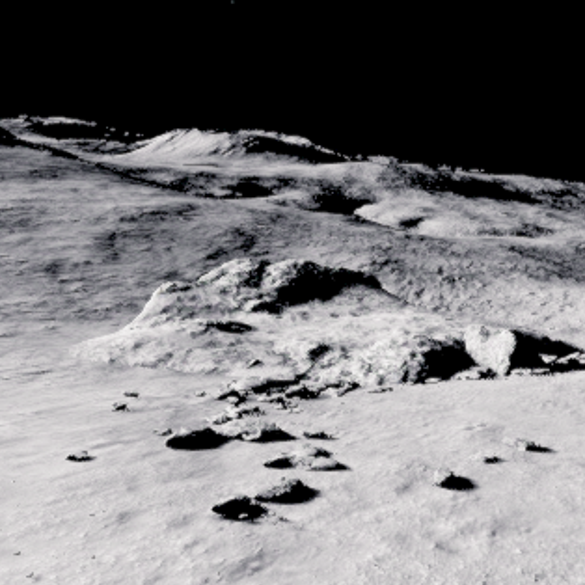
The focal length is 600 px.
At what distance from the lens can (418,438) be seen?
14969mm

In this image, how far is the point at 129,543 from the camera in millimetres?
9539

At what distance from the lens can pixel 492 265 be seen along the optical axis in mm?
79517

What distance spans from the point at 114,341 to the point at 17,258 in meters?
35.8

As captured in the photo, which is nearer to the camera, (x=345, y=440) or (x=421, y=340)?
(x=345, y=440)

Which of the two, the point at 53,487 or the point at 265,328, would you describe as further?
the point at 265,328

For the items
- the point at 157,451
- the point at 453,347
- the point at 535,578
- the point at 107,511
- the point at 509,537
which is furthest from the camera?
the point at 453,347

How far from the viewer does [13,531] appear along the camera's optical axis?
10.0 m

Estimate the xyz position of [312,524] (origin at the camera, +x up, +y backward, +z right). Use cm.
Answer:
(-370, -1014, 29)

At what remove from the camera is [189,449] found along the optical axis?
14709 millimetres

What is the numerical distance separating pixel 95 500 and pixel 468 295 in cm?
5585

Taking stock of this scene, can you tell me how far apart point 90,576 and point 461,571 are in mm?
5012

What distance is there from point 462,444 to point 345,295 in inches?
1271

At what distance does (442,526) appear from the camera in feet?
32.7

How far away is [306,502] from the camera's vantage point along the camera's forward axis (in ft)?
36.5

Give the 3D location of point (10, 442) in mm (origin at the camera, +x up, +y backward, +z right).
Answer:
(-3788, -15499, -7259)

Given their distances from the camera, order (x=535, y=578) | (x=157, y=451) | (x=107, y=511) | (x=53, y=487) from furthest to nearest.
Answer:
(x=157, y=451) > (x=53, y=487) > (x=107, y=511) > (x=535, y=578)

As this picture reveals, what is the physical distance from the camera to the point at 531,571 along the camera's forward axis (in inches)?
338

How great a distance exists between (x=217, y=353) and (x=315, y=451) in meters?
16.9

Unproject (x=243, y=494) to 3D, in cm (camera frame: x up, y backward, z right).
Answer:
(-370, -1153, -95)

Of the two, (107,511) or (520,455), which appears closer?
(107,511)

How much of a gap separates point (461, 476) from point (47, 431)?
1094 cm

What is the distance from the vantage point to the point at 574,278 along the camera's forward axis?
7658 centimetres
